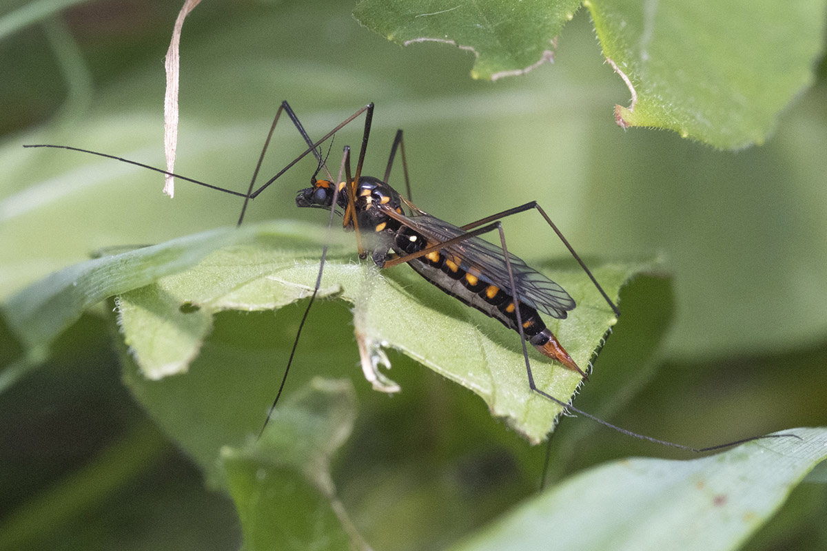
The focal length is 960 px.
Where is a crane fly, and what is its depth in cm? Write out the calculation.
Position in the image: (429, 251)
Endpoints: (53, 147), (777, 436)
Size in the image = √((777 - 53)² + (436 - 147)²) = 780 px
Real size ≈ 4.2 cm
Distance = focal length × real size / size in the image = 960 × 4.2 / 780 = 5.2 cm
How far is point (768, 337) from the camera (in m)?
0.063
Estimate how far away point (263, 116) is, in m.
0.065
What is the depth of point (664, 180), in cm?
6.4
